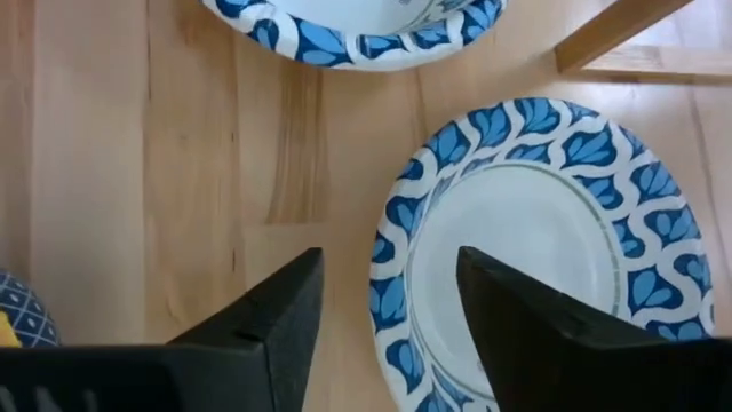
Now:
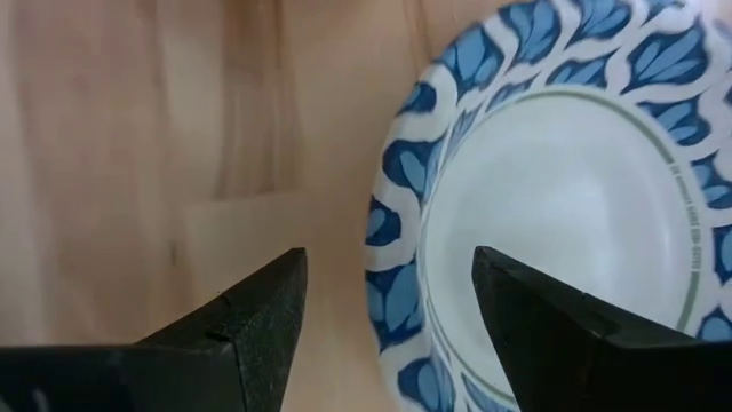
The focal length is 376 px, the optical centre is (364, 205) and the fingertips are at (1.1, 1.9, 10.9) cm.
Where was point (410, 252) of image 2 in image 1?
[400, 268]
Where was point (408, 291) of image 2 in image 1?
[397, 294]
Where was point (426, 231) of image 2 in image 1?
[412, 256]
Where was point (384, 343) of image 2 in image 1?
[379, 327]
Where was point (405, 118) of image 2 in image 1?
[402, 182]
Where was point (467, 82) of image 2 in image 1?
[444, 161]
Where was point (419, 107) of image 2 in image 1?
[412, 175]
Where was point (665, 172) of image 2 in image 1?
[595, 227]
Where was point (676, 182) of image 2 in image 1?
[603, 236]
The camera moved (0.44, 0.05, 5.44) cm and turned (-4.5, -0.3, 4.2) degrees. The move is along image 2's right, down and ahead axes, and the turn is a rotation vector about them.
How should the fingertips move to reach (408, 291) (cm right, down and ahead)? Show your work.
Match in image 1: (397, 294)
Lens distortion: small
Corrected for the turn = (397, 294) rotated by (4.5, 0.3, -4.2) degrees = (404, 261)
Disparity in y = 261 - 291 = -30 px
Pixels from centre = 261 - 205 = 56 px
Depth = (focal length * move down - pixels from centre * move ahead) / disparity = (376 * 0.05 - 56 * 5.44) / (-30) = (18.8 - 304.64) / (-30) = -285.84 / (-30) = 9.5 cm
Right of the camera = (x - centre x) * depth / focal length = (408 - 364) * 9.5 / 376 = 1.1 cm
Down from the camera = (y - centre y) * depth / focal length = (291 - 205) * 9.5 / 376 = 2.2 cm
From the fingertips = (right, down, depth) - fingertips = (1.1, 2.2, 9.5) - (1.1, 1.9, 10.9) = (0.0, 0.3, -1.4) cm
Between the fingers? yes
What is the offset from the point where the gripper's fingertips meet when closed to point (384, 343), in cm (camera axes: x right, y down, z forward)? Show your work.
Match in image 1: (379, 327)
Lens distortion: small
Corrected for the turn = (379, 327) rotated by (4.5, 0.3, -4.2) degrees = (388, 294)
Disparity in y = 294 - 343 = -49 px
Pixels from centre = 294 - 205 = 89 px
Depth = (focal length * move down - pixels from centre * move ahead) / disparity = (376 * 0.05 - 89 * 5.44) / (-49) = (18.8 - 484.16) / (-49) = -465.36 / (-49) = 9.5 cm
Right of the camera = (x - centre x) * depth / focal length = (384 - 364) * 9.5 / 376 = 0.5 cm
Down from the camera = (y - centre y) * depth / focal length = (343 - 205) * 9.5 / 376 = 3.5 cm
From the fingertips = (right, down, depth) - fingertips = (0.5, 3.5, 9.5) - (1.1, 1.9, 10.9) = (-0.6, 1.6, -1.4) cm
Between the fingers? maybe
